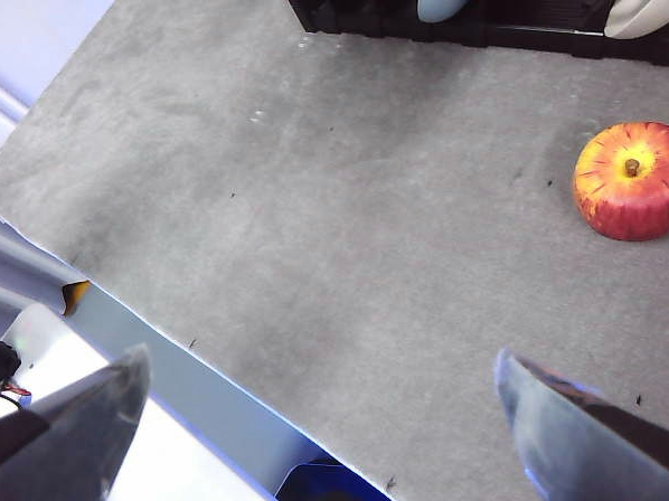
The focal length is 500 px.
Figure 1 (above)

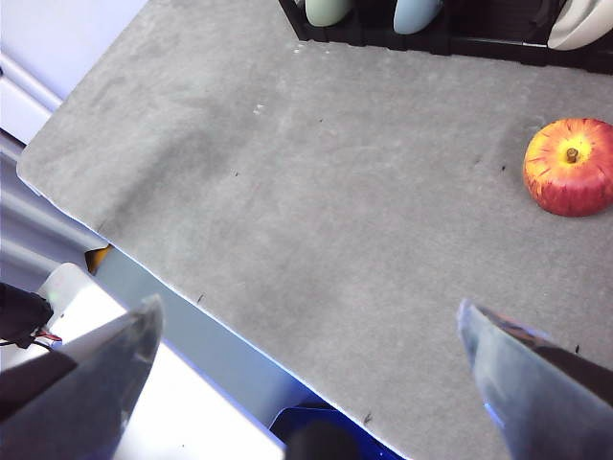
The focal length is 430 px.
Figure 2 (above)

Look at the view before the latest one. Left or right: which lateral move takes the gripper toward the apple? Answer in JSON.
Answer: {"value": "right"}
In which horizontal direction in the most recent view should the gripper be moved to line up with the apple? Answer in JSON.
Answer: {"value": "right"}
